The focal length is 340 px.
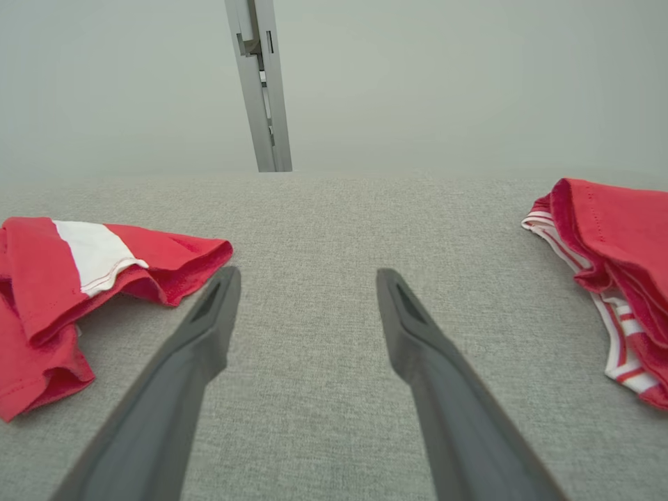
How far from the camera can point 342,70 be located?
0.620 meters

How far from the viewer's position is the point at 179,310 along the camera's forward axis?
0.226m

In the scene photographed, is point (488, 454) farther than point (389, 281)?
No

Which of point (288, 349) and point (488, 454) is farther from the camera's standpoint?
point (288, 349)

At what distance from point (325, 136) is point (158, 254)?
526 mm

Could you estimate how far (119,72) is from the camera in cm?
62.7

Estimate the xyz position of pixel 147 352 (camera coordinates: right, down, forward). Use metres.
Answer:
(-0.114, 0.063, 0.201)

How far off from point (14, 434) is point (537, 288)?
1.057ft

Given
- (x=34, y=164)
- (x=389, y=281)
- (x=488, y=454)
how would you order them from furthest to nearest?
(x=34, y=164)
(x=389, y=281)
(x=488, y=454)

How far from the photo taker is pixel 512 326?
0.214m

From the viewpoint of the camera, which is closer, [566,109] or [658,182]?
[658,182]

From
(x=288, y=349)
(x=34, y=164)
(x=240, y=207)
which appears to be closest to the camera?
(x=288, y=349)

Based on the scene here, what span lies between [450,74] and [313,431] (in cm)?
63.5

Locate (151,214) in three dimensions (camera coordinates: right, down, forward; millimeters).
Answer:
(-186, -36, 335)

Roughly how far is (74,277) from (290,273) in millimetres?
142

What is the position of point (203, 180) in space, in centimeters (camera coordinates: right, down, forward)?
(-16.1, -8.6, 41.4)

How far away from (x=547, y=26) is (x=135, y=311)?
71.2 cm

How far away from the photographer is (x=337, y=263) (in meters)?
0.261

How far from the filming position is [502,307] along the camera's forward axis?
0.224 m

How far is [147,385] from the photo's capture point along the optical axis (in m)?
0.065

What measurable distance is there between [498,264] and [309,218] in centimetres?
15.4

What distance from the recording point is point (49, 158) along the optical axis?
74.2 cm

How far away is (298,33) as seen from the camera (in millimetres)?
588
